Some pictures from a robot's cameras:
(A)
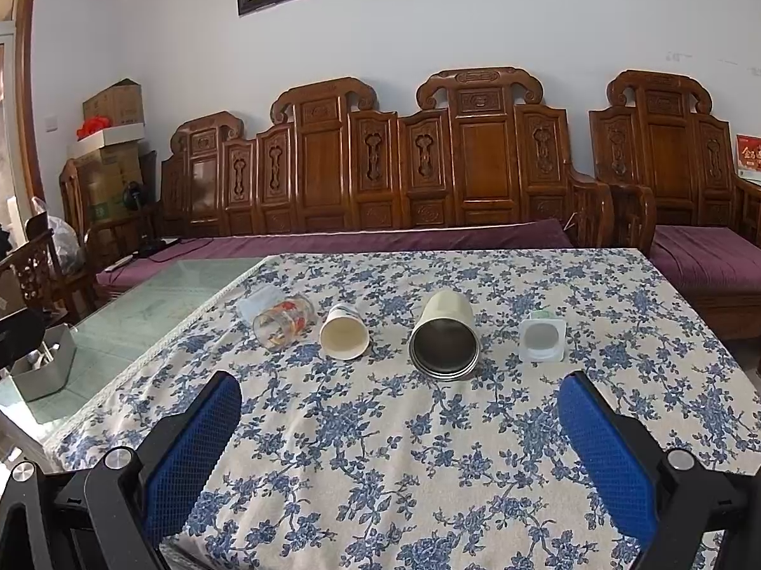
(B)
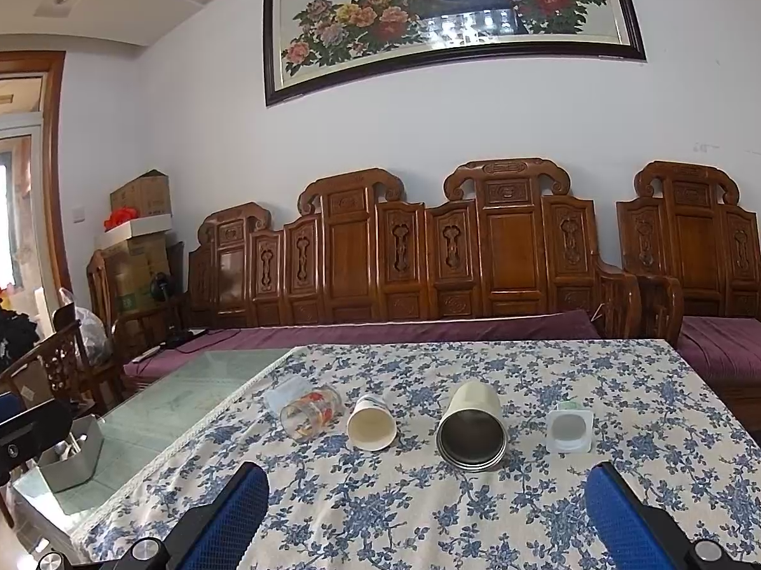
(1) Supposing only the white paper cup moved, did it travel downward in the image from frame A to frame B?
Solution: Yes.
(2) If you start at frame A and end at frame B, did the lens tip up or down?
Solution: Up.
